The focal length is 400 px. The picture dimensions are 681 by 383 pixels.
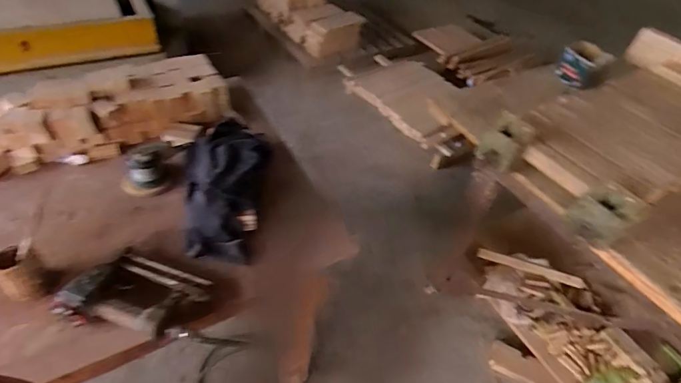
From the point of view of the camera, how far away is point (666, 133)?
1131 millimetres

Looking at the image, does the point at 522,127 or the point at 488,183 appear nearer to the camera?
the point at 522,127

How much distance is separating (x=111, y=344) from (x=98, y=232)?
11.22 inches

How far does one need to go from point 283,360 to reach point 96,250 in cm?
76.6

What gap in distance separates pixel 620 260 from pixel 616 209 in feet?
0.425

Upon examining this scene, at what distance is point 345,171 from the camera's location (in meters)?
2.199

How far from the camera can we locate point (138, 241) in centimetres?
85.4

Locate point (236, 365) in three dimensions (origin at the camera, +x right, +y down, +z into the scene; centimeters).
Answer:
(-35.6, 59.5, 135.4)

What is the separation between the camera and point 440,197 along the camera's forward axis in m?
2.105

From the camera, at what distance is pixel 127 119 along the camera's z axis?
1012mm

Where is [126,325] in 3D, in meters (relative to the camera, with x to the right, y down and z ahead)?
(-0.377, 0.237, 0.700)

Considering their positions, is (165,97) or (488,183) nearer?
(165,97)

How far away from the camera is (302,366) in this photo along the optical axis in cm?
137.4

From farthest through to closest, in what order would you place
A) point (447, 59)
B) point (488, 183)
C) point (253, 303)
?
point (447, 59), point (488, 183), point (253, 303)

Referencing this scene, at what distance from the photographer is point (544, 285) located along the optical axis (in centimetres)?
146.5

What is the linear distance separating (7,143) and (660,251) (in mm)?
1554

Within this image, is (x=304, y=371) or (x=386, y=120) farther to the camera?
(x=386, y=120)

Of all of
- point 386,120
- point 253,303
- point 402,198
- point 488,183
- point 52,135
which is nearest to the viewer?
point 253,303

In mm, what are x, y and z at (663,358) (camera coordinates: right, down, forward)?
(1119, 579, 1374)

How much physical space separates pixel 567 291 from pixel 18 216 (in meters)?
1.679

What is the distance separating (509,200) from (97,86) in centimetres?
173.0

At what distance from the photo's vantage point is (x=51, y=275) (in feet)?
2.447

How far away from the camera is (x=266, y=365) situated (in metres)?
1.357
